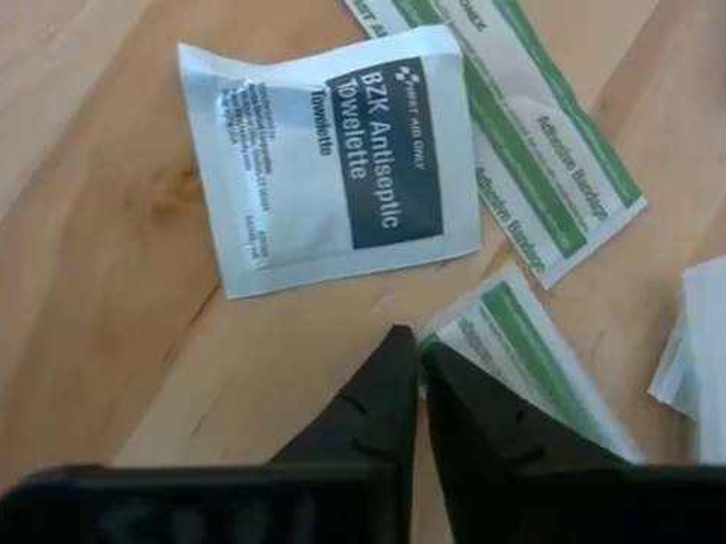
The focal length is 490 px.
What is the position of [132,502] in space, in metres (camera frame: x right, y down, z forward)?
(-0.017, 0.017, 0.036)

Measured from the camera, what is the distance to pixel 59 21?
0.235 feet

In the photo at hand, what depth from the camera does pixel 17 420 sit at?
0.08 metres

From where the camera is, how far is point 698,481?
34mm

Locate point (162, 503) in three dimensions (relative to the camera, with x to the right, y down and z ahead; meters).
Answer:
(-0.015, 0.017, 0.036)

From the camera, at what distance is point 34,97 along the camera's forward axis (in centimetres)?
7.2

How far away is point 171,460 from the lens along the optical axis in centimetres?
7.9

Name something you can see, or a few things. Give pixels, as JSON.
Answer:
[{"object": "green-striped strip", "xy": [530, 355]}]

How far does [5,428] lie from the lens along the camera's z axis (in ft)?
0.25

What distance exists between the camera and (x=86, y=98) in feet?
0.24

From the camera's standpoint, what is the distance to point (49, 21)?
2.81 inches

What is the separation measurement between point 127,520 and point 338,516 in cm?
1.6
